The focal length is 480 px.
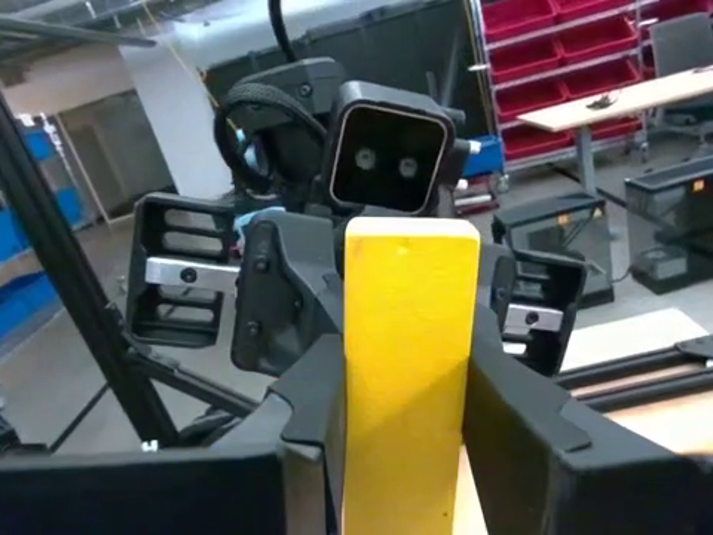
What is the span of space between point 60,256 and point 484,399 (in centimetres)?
54.9

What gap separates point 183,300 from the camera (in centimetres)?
18.7

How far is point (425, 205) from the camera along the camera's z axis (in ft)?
0.670

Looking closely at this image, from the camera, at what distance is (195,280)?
18.0 centimetres

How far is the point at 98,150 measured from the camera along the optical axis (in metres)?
4.782

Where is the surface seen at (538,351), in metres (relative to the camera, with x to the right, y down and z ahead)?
(0.078, 0.036, 0.204)

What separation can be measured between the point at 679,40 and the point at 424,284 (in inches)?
162.38

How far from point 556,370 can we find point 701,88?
3.129 m

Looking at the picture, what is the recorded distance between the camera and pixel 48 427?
2591mm

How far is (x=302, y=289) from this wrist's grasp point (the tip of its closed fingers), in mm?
50

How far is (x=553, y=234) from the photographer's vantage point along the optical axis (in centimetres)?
215.3

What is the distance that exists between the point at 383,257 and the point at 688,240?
2.592 meters

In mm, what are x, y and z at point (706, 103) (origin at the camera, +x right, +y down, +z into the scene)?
(2376, -1115, 3189)

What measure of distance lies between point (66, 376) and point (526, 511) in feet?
12.047

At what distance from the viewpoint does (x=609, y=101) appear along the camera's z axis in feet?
9.191

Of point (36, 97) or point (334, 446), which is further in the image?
point (36, 97)

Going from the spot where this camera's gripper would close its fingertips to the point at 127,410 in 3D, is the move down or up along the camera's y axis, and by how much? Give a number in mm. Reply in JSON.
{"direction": "down", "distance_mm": 157}

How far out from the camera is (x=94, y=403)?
2.686 meters

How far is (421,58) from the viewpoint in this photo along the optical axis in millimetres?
4162

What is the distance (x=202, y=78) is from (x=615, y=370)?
15.725ft

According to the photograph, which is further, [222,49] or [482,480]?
[222,49]

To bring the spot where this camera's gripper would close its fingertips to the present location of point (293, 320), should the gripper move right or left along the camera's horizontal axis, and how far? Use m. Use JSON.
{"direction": "left", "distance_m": 0.033}

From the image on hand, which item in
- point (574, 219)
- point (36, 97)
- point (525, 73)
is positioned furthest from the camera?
point (36, 97)

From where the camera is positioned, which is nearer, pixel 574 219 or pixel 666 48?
pixel 574 219

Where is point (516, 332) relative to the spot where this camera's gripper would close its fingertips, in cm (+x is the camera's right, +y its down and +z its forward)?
(5.4, 0.8, 9.0)

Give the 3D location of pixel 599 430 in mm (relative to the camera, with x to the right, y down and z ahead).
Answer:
(32, 22, 63)

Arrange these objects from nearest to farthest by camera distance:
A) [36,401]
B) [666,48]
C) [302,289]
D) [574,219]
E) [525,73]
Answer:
[302,289], [574,219], [36,401], [666,48], [525,73]
